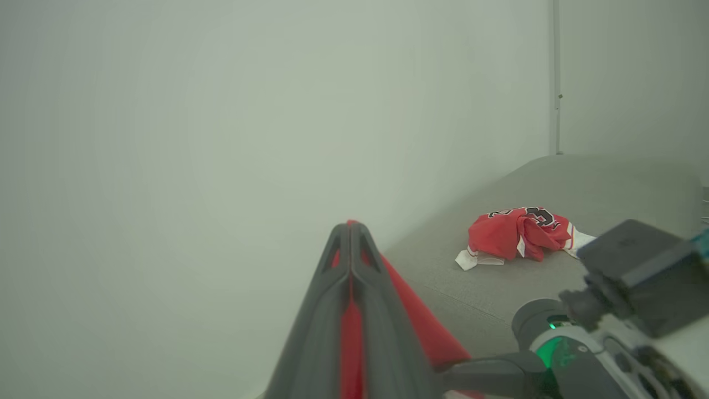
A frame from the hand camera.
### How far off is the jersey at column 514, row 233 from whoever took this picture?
50.1 centimeters

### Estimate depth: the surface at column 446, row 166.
109.3 centimeters

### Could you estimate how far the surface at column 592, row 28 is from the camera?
119.6 centimeters

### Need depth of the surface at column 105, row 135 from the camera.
45.6 centimeters

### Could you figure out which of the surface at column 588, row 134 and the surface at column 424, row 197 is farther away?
The surface at column 588, row 134

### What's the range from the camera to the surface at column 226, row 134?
58.0 centimeters

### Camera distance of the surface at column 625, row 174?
79.7 centimeters

